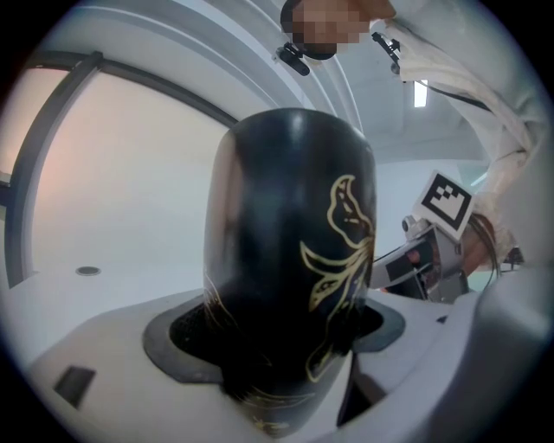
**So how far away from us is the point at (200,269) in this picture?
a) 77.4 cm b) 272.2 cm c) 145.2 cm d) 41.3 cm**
a

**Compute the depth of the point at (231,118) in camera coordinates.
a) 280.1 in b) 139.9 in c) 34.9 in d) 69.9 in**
c

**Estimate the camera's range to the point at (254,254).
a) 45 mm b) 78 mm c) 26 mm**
b

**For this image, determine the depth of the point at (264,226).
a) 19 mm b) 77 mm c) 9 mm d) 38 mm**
b

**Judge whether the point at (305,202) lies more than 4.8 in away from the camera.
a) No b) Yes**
a

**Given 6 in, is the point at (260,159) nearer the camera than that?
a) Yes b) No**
a

